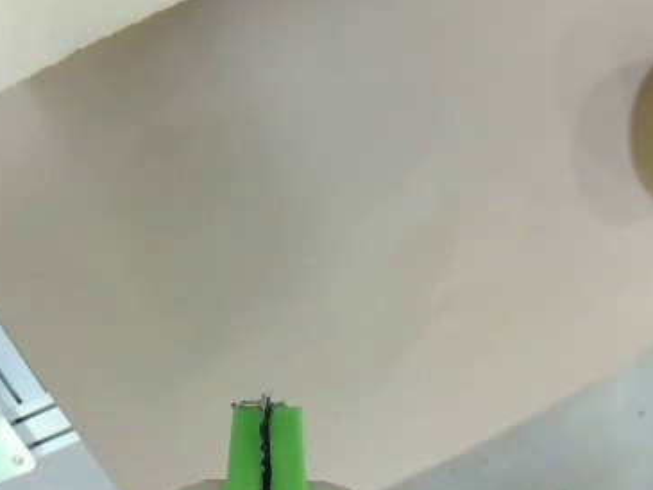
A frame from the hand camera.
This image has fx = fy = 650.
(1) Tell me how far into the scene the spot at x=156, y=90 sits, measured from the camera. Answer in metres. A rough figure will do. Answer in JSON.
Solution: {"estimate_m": 0.33}
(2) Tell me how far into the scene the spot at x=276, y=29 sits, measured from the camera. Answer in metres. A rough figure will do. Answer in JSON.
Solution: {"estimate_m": 0.34}
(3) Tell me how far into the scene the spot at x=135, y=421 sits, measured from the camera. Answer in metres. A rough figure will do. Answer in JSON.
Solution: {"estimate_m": 0.39}
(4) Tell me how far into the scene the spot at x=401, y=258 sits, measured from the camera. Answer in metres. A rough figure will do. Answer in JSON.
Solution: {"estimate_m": 0.40}
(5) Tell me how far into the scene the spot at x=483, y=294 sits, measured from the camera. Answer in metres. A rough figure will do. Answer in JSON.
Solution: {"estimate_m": 0.42}
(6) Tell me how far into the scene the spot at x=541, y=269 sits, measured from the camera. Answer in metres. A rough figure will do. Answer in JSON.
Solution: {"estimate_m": 0.43}
